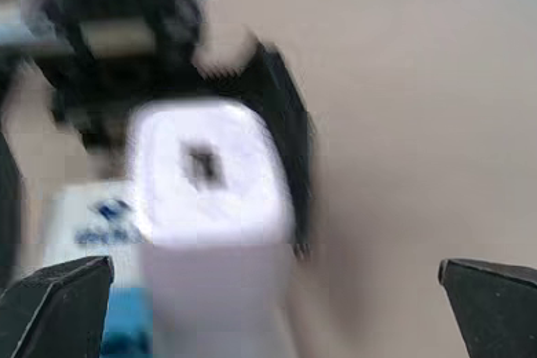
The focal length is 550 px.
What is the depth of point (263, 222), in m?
0.091
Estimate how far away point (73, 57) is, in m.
0.154
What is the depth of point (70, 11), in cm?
14.8
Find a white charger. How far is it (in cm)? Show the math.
Pixel: (211, 208)
Endpoints: (141, 264), (290, 253)
Apparent span = sqrt((290 - 141)^2 + (264 - 253)^2) = 149 px
True span: about 2.6 cm
Depth = focal length * true span / apparent span = 550 * 2.6 / 149 = 9.6 cm
